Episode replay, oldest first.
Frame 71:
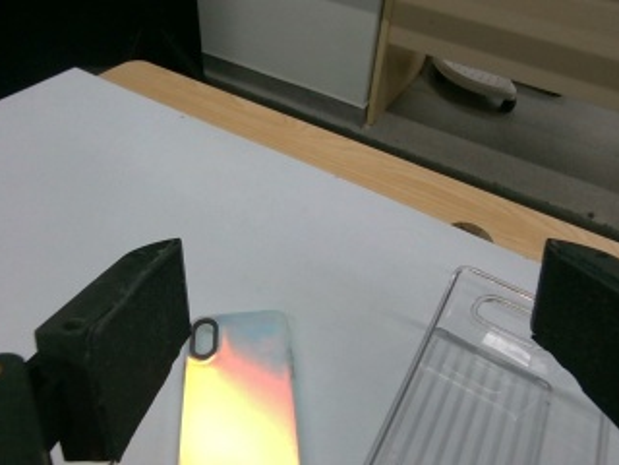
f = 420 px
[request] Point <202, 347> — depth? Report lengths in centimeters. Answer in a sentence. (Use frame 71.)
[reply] The camera sees point <202, 347> at a depth of 30.6 centimetres.
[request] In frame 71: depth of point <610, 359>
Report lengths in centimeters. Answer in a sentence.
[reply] Point <610, 359> is at a depth of 7.5 centimetres.
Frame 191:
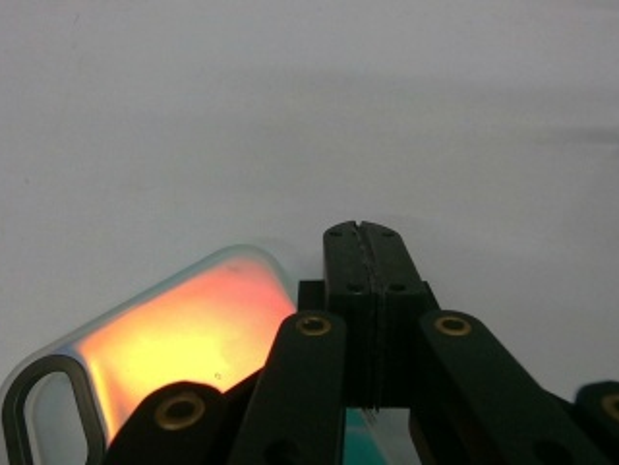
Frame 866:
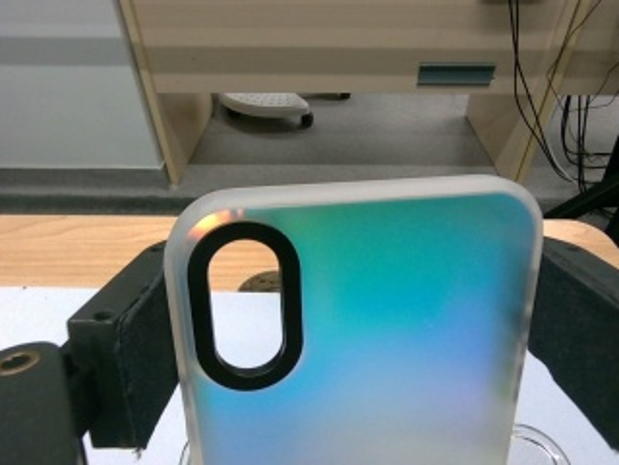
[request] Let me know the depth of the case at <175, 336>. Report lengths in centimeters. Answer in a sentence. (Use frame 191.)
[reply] As far as I can tell, the case at <175, 336> is 11.1 centimetres from the camera.
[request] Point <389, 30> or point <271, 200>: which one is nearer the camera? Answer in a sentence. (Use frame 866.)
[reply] Between point <389, 30> and point <271, 200>, the lens is nearest to point <271, 200>.
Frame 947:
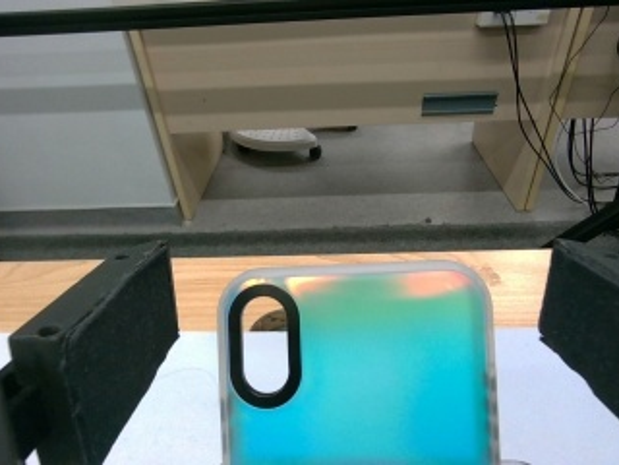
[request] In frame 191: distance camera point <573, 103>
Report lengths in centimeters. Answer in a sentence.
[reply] The distance between the lens and point <573, 103> is 13.5 centimetres.
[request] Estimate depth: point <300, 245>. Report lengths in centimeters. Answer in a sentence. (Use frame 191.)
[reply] The camera sees point <300, 245> at a depth of 12.0 centimetres.
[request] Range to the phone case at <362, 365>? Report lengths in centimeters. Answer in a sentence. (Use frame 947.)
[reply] The depth at the phone case at <362, 365> is 11.2 centimetres.
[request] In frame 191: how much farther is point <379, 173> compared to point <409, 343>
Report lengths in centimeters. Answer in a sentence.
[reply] Point <379, 173> sits deeper in the scene than point <409, 343>, by 5.6 centimetres.
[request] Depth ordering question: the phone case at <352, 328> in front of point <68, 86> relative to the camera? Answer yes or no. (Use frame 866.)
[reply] yes
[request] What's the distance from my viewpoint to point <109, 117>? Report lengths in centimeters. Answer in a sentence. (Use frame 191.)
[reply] Point <109, 117> is at a depth of 14.8 centimetres.
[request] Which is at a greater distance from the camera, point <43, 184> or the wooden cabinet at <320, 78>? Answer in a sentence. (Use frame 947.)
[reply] Ranking point <43, 184> and the wooden cabinet at <320, 78> by depth, the farther comes out as point <43, 184>.
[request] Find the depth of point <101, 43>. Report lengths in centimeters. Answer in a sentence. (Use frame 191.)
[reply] The depth at point <101, 43> is 16.6 centimetres.
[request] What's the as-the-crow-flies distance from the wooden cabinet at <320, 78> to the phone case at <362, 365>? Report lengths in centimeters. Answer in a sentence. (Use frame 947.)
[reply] The distance from the wooden cabinet at <320, 78> to the phone case at <362, 365> is 118.5 centimetres.
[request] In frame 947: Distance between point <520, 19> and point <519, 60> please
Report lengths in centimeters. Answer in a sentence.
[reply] The estimated distance from point <519, 60> to point <520, 19> is 10.9 centimetres.
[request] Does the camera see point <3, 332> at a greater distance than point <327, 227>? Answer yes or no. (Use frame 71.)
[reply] no
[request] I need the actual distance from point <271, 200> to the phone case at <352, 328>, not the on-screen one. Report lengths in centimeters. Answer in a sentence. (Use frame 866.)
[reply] As the crow flies, point <271, 200> to the phone case at <352, 328> is 2.9 centimetres.
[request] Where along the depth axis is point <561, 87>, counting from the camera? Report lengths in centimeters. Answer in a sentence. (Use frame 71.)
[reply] Point <561, 87> lies at roughly 121.5 centimetres from the camera.
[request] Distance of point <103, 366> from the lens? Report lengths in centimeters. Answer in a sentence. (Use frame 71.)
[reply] From the lens, point <103, 366> is about 6.5 centimetres away.
